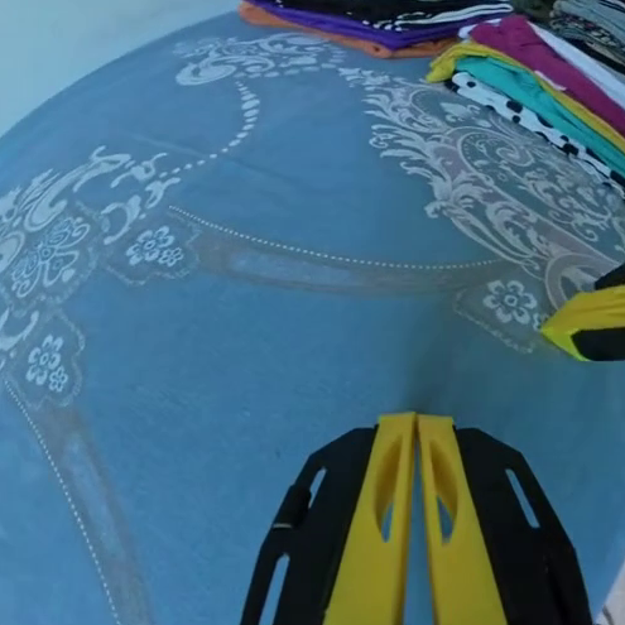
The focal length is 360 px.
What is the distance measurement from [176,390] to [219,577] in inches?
5.59

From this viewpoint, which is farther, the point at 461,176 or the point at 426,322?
the point at 461,176

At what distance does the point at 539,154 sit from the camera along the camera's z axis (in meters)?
0.431

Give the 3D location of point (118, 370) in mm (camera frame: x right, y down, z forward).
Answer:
(-168, 37, 291)

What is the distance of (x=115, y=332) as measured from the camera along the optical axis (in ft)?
1.024

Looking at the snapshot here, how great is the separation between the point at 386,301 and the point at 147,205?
0.972 ft

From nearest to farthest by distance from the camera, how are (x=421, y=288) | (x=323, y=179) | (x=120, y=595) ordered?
1. (x=120, y=595)
2. (x=421, y=288)
3. (x=323, y=179)

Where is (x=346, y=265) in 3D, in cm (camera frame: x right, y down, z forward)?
(2.9, -4.2, 32.3)

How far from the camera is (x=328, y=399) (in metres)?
0.256

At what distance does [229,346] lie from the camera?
28.9 centimetres

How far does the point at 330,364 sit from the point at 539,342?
0.598ft

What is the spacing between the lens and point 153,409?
26.8 centimetres

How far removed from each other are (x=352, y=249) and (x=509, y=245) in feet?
0.518

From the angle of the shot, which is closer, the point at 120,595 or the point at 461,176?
the point at 120,595

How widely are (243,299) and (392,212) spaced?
16.7cm

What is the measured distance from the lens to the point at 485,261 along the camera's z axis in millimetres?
319

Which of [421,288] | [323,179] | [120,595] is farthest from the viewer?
[323,179]

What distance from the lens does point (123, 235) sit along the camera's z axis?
380 mm

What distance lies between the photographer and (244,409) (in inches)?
10.21

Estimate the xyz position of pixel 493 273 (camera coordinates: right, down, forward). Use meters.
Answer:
(0.164, -0.045, 0.311)

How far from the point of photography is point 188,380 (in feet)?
0.910

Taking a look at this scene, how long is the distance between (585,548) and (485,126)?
54.2 cm

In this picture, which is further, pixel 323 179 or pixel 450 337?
pixel 323 179
